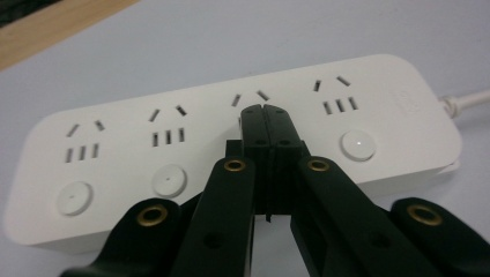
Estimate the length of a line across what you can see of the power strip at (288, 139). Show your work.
Actual size ≈ 22.8 cm
Edges: (11, 194), (468, 104)
Size in pixels = √((468 − 11)² + (194 − 104)²) = 466 px
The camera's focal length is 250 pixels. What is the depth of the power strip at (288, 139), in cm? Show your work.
Distance = focal length × actual size / size in pixels = 250 × 22.8 / 466 = 12.2 cm
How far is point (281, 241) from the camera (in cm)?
12.7
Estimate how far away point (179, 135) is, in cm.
12.2
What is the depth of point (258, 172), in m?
0.084
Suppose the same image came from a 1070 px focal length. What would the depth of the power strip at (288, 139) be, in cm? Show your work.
Distance = focal length × actual size / size in pixels = 1070 × 22.8 / 466 = 52.4 cm
